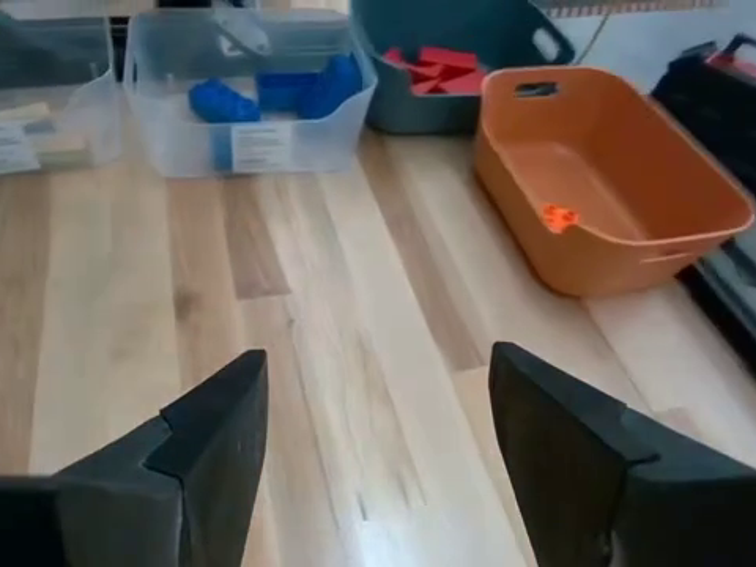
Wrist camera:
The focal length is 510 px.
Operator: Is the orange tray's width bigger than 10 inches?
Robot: no
